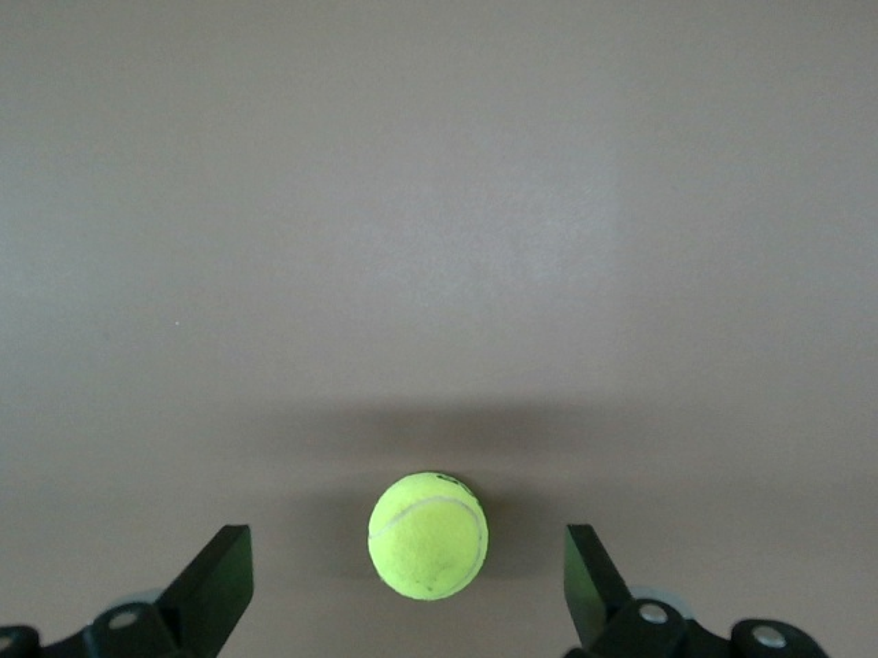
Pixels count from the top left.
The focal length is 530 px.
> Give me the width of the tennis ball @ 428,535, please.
My estimate is 6.5cm.
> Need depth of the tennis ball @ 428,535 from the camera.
27.2cm, roughly.
